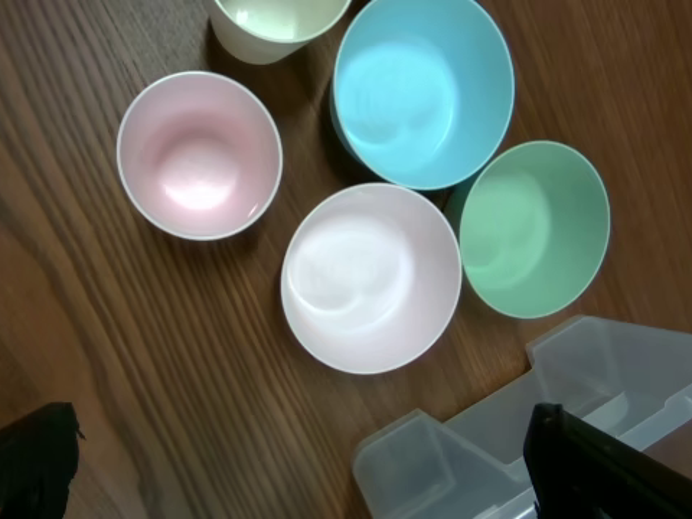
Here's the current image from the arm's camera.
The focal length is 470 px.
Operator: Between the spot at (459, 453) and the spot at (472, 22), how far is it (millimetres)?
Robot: Close to 276 millimeters.
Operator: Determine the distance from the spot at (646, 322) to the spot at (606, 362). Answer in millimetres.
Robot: Approximately 110 millimeters.
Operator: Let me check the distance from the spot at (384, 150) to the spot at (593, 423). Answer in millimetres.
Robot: Just about 212 millimeters.
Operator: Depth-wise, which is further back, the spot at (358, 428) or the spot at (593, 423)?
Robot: My answer is the spot at (358, 428).
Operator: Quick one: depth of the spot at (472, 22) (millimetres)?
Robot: The spot at (472, 22) sits about 296 millimeters away.
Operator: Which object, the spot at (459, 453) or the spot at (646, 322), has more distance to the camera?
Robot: The spot at (646, 322) is more distant.
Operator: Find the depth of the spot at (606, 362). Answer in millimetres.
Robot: It's roughly 355 millimeters from the lens.
